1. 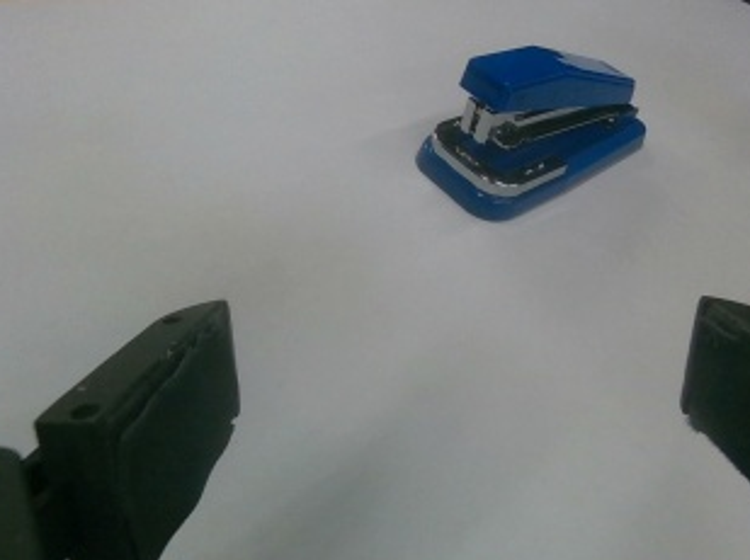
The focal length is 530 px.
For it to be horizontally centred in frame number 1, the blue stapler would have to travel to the left.
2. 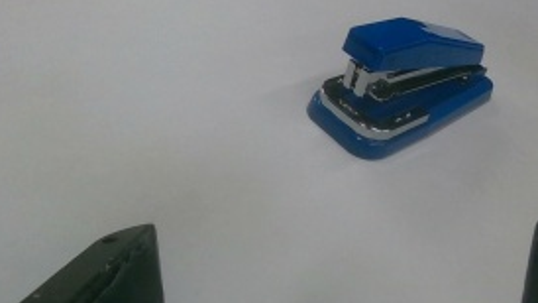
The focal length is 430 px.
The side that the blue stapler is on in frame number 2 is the right.
